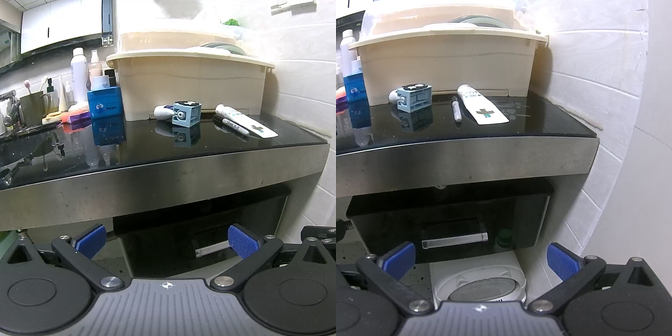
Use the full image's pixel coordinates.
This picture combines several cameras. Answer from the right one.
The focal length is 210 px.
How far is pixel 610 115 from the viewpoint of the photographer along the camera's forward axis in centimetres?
29.8

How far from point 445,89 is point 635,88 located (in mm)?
360

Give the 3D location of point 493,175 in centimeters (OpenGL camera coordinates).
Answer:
(-1.5, -1.1, -30.5)

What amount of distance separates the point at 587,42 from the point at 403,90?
339 mm

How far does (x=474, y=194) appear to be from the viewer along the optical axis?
0.425 meters

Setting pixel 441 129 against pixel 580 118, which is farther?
pixel 580 118

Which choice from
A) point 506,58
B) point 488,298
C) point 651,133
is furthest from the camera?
point 488,298

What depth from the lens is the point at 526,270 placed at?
66.3 cm

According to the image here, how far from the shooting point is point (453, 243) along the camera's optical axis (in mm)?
420

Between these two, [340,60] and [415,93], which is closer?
[415,93]

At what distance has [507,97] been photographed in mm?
457

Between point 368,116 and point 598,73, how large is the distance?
0.412 m

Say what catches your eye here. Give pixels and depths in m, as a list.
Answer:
- light blue cube (414,98): 0.326 m
- black marker pen (456,108): 0.322 m
- white tube (483,108): 0.337 m

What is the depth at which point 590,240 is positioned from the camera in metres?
0.361

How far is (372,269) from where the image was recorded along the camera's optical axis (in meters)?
0.067

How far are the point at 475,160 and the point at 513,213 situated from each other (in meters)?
0.221

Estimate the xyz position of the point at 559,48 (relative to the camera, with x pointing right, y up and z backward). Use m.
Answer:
(0.127, 0.268, -0.400)

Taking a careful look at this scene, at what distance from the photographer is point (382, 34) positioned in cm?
29.4
